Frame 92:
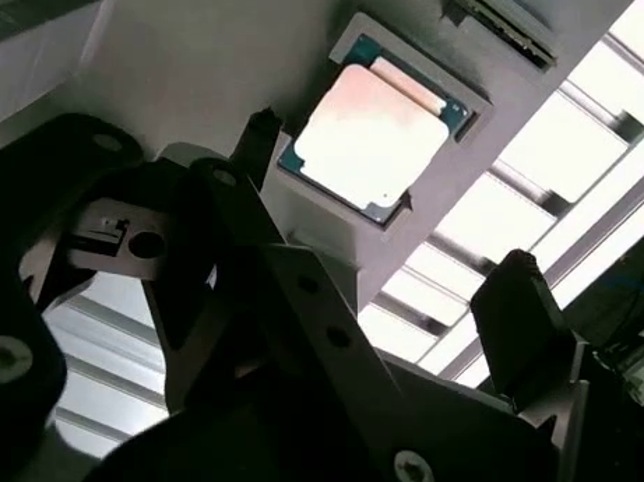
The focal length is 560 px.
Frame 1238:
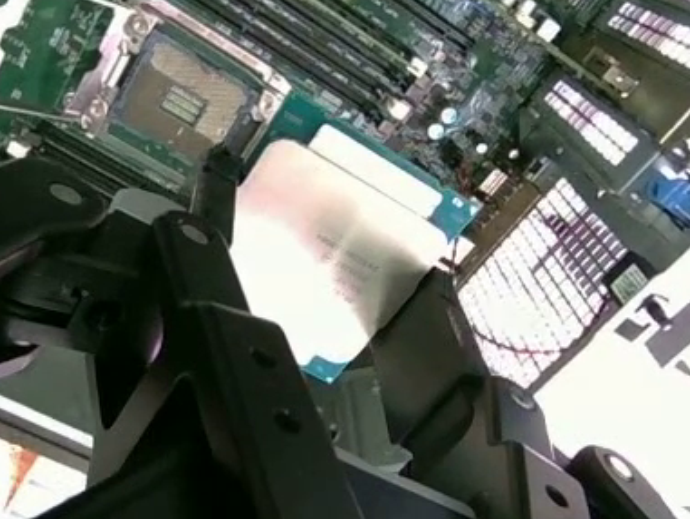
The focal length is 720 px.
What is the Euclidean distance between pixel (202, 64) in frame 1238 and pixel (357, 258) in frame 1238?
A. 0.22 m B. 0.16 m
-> A
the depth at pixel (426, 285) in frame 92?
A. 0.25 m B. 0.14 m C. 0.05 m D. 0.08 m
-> A
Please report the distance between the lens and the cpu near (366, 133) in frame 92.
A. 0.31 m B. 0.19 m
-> B
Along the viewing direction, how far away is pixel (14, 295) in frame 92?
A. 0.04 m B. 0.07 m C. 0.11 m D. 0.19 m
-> B
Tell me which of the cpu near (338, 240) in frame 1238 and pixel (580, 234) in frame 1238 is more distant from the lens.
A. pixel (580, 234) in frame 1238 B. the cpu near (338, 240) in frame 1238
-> A
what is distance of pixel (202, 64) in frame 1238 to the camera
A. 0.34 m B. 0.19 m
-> A
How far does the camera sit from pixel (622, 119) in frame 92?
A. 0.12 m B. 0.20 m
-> B
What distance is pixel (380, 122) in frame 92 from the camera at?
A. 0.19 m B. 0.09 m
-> A
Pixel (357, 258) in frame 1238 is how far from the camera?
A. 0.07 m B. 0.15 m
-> B
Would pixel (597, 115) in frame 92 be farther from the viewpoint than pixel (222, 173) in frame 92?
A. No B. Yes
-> B
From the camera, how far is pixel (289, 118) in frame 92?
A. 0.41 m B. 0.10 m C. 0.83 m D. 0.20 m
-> D
